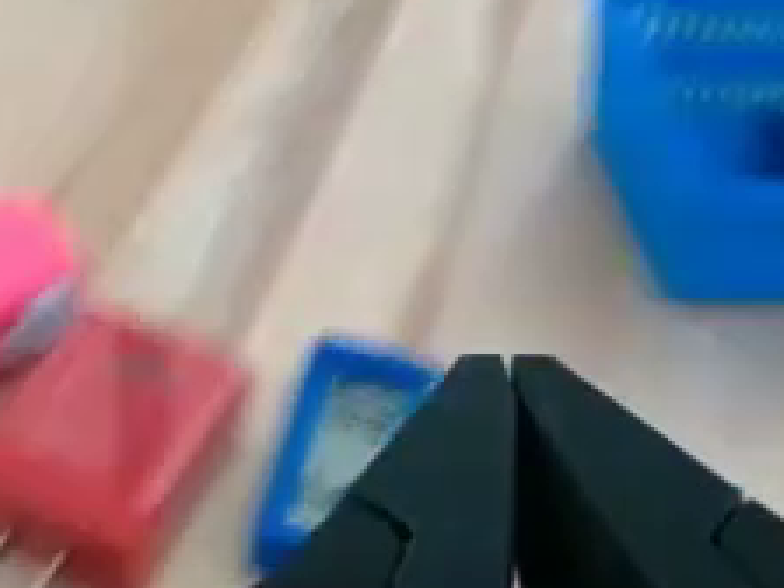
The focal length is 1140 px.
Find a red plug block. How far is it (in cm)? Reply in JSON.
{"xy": [89, 463], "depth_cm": 24.3}
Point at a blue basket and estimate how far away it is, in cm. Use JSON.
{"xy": [733, 54], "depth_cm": 39.8}
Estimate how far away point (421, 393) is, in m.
0.289
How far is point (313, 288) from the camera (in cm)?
33.0
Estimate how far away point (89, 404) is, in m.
0.255
